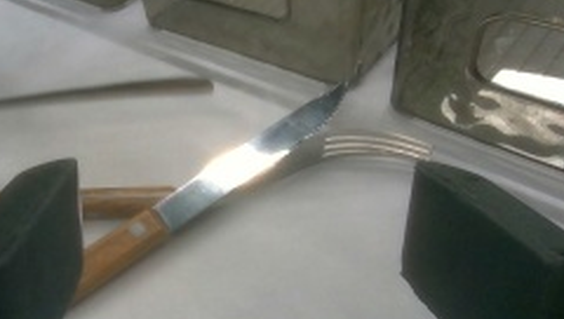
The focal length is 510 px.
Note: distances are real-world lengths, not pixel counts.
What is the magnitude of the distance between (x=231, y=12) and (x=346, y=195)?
0.400 feet

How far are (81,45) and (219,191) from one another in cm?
17.7

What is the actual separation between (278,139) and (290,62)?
7.0cm

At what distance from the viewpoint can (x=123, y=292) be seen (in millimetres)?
188

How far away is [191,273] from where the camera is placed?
193 millimetres

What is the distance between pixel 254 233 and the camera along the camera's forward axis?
207 millimetres

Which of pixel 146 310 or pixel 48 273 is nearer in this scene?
pixel 48 273

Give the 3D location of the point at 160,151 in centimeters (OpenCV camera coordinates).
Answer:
(-5.9, -0.4, 24.3)

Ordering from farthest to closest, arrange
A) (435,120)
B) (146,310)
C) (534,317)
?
(435,120)
(146,310)
(534,317)

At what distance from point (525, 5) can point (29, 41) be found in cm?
28.9

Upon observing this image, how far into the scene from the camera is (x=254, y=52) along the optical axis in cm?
28.5

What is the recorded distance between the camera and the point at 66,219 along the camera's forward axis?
85 millimetres

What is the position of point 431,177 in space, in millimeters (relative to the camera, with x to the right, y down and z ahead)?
(26, 3, 96)

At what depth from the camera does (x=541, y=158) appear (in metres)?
0.222

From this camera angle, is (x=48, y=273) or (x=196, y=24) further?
(x=196, y=24)

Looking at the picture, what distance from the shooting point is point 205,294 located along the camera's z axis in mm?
188

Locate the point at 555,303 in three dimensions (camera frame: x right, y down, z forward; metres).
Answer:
(0.035, 0.019, 0.073)

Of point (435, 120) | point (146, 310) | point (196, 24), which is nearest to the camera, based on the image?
point (146, 310)

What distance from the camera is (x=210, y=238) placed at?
205 millimetres

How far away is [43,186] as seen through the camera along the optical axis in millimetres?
80

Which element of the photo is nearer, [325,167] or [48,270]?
[48,270]

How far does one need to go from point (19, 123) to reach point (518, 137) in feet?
0.791
